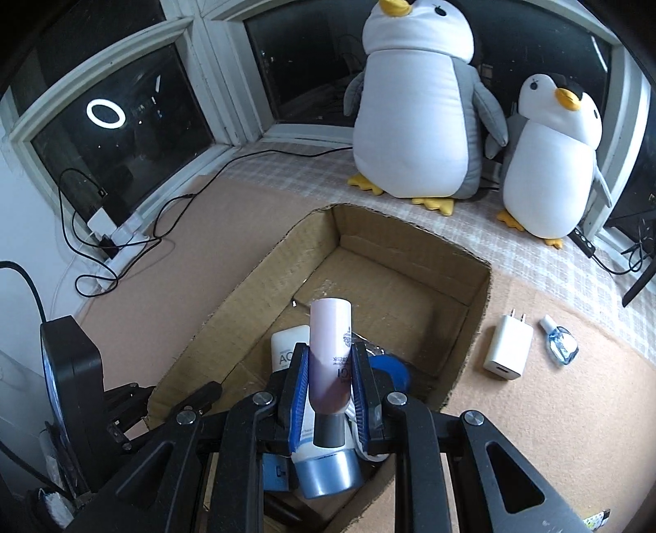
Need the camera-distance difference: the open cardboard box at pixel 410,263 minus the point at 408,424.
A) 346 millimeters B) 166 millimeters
B
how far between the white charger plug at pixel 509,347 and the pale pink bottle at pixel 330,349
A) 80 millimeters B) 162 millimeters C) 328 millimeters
B
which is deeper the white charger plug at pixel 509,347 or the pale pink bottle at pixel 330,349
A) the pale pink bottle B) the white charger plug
B
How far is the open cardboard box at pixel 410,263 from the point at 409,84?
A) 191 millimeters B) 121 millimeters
A
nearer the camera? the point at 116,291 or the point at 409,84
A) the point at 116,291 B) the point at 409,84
B
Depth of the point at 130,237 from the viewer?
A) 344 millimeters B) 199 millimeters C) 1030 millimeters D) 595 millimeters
A
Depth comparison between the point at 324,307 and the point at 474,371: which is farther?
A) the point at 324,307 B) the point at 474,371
B
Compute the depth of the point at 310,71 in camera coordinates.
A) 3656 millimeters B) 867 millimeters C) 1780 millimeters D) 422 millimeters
D
